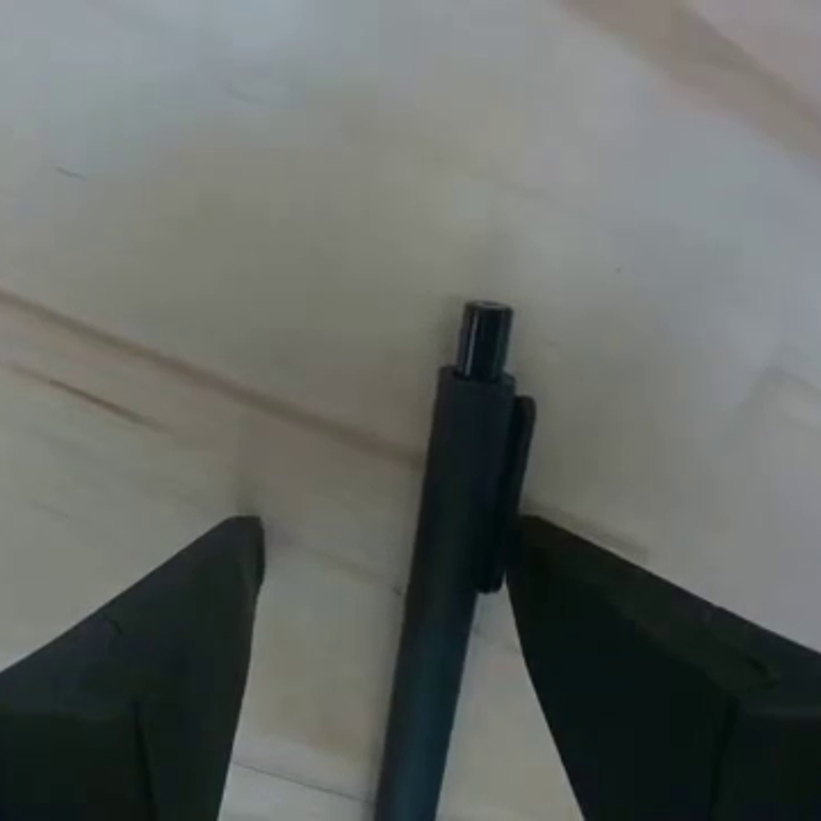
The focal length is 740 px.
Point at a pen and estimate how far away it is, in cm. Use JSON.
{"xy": [445, 598], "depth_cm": 10.0}
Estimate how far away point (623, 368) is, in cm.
9.4
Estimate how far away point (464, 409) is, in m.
0.092
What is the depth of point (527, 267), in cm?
9.0
